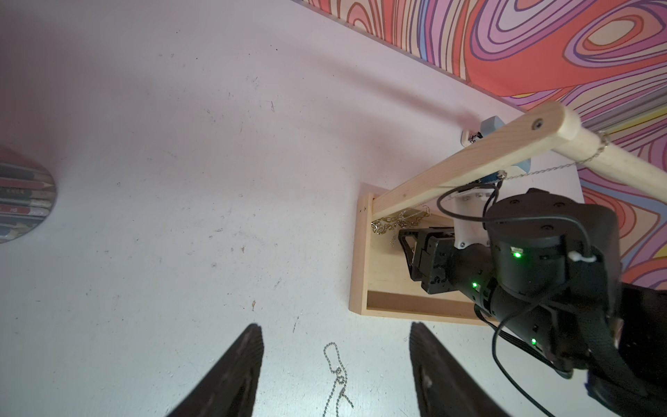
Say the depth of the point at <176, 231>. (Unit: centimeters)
26.4 centimeters
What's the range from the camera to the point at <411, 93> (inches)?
18.2 inches
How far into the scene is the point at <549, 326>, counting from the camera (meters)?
0.183 meters
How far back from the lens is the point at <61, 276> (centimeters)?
22.2 centimeters
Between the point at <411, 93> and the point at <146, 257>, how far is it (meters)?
0.488 meters
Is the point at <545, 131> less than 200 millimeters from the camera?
Yes
